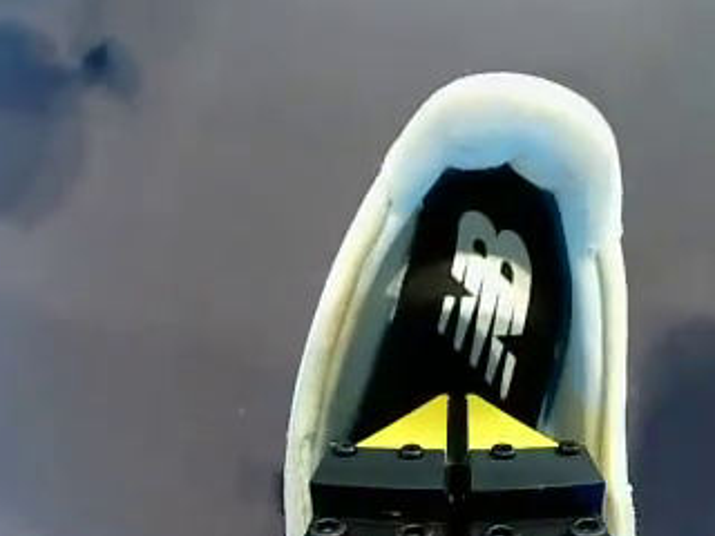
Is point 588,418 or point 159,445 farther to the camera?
point 159,445

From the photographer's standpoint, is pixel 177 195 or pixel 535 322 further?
pixel 177 195

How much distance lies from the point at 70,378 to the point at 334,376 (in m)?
0.166

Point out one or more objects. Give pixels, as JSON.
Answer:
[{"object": "shoe", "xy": [485, 112]}, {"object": "dark insole", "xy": [474, 237]}]

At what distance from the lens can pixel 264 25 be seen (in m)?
0.230

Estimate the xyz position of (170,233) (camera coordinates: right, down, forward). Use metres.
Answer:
(-0.087, -0.014, 0.205)

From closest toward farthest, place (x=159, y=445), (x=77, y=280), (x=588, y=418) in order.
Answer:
(x=588, y=418), (x=159, y=445), (x=77, y=280)

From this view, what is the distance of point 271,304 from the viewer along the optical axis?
0.634ft

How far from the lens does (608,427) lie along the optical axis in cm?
8.7

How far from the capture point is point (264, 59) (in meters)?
0.224

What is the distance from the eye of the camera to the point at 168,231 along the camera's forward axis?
8.09 inches

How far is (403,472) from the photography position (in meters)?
0.076

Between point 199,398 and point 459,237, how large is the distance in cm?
13.7

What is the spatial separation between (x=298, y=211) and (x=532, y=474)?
0.155 metres

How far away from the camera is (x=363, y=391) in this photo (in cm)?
11.1

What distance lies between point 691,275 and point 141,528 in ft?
0.917

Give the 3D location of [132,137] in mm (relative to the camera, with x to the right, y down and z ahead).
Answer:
(-121, -63, 220)

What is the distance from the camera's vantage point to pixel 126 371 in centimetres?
19.2
